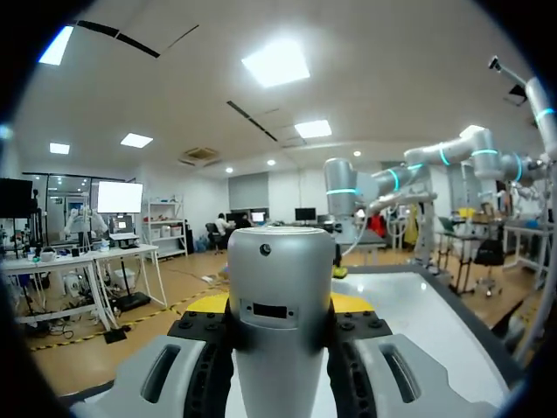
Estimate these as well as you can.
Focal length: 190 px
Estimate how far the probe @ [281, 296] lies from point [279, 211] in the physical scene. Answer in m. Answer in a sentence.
They're about 5.34 m apart.
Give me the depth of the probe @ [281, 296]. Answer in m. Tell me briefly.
Approximately 0.07 m.
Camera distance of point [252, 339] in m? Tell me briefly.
About 0.07 m from the camera.
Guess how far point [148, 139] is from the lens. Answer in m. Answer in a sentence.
It's roughly 2.78 m from the lens.
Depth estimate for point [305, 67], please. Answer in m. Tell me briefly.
Roughly 1.56 m.
